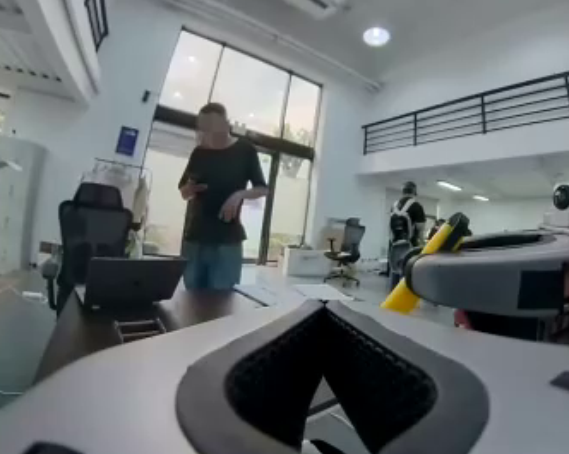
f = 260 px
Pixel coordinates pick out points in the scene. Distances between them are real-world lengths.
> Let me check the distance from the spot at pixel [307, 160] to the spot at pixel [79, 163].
445.8 cm
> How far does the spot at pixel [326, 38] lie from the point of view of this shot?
502.3 cm
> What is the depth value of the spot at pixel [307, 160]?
583.4 cm
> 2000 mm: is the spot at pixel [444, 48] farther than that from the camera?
yes
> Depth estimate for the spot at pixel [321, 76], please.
553.3 cm
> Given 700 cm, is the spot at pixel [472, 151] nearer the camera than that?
yes
